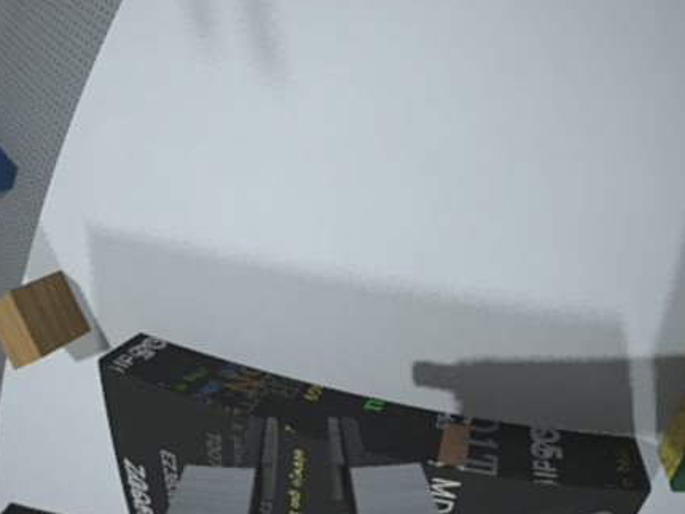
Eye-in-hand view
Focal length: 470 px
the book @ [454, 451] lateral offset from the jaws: Right: 0.055 m.
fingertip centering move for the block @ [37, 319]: Left: 0.137 m, up: 0.001 m.
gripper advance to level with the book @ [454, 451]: 0.026 m.
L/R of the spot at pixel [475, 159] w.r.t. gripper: Right.
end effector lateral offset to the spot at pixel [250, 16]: Left: 0.020 m.
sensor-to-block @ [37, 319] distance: 0.214 m.
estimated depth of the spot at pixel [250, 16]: 0.170 m.
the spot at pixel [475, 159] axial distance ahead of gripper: 0.035 m.
